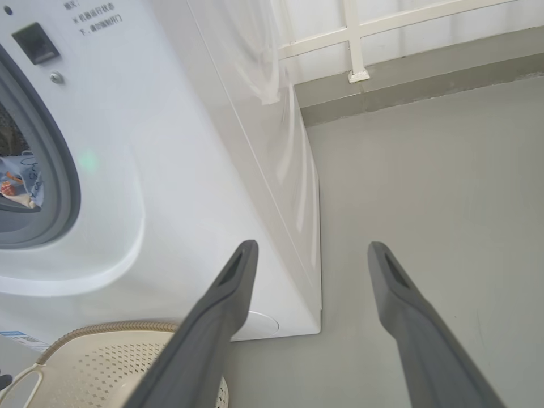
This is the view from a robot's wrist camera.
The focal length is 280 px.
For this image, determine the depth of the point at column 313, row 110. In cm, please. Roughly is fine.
93 centimeters

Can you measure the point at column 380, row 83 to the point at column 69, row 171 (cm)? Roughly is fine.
89 centimeters

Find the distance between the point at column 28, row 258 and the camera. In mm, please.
374 millimeters

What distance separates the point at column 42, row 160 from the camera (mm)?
257 millimeters

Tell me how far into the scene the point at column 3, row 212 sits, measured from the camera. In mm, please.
379 millimeters

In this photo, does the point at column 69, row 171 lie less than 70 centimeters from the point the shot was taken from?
yes

